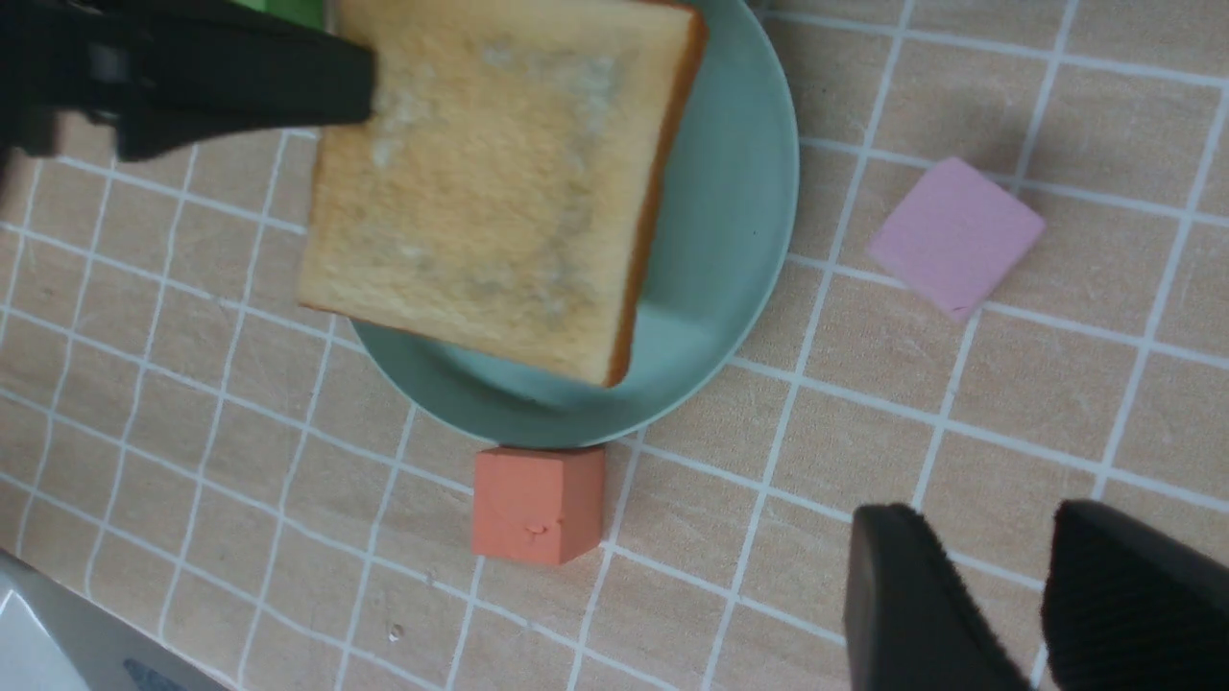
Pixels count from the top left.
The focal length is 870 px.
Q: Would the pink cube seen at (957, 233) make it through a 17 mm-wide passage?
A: no
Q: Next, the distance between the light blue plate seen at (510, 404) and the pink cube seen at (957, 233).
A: 17 cm
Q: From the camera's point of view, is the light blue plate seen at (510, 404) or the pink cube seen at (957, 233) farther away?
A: the light blue plate
